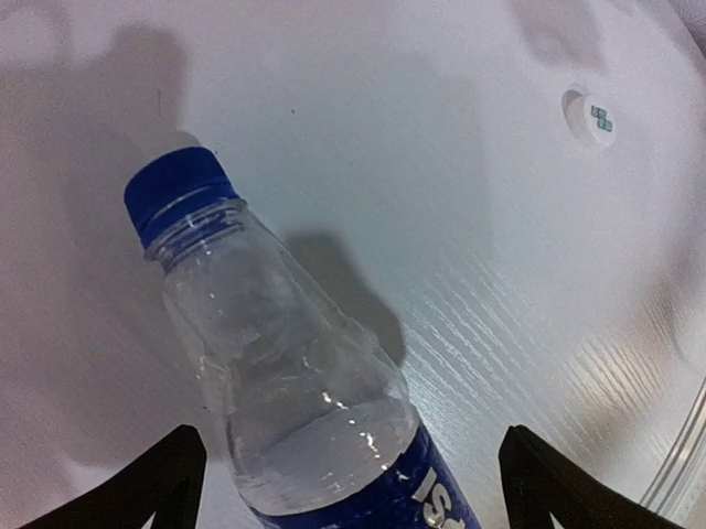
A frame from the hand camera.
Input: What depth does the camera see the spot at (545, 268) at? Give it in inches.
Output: About 6.1 in.
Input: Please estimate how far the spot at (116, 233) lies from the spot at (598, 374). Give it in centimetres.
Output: About 23.0 cm.
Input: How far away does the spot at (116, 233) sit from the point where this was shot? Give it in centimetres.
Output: About 11.6 cm.
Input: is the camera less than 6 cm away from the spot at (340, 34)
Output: No.
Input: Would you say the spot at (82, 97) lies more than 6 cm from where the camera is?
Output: Yes.
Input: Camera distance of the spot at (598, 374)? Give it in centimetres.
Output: About 16.2 cm.
